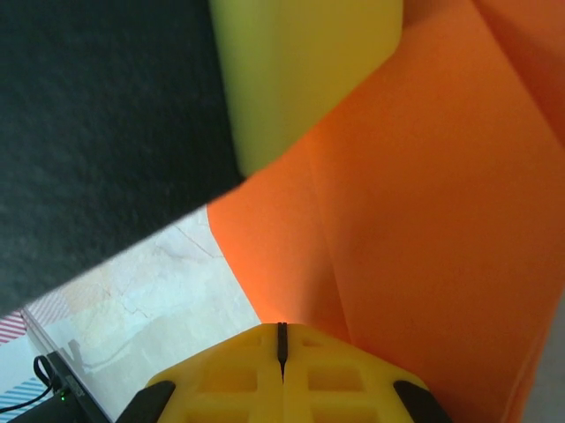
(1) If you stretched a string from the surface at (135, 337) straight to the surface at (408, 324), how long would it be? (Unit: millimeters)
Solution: I get 187 millimetres.
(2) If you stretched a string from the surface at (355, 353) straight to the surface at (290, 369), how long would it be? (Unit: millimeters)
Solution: I get 15 millimetres.
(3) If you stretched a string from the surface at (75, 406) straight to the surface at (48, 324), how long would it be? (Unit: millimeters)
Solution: I get 116 millimetres.
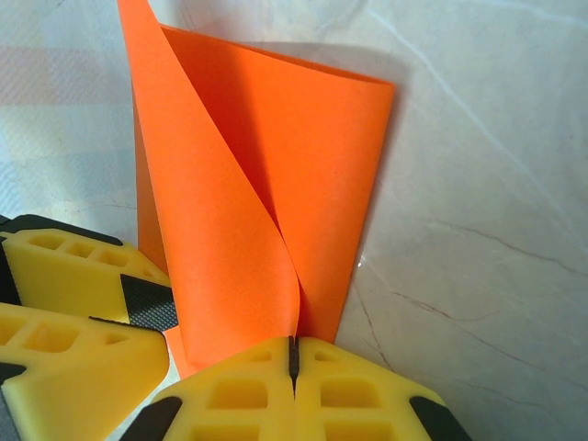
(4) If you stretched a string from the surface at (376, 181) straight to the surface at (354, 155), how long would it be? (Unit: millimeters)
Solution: I get 7 millimetres.
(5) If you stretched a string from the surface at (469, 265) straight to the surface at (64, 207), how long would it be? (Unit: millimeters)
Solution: I get 217 millimetres.
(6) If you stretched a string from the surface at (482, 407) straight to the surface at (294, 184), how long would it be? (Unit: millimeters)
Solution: I get 54 millimetres.
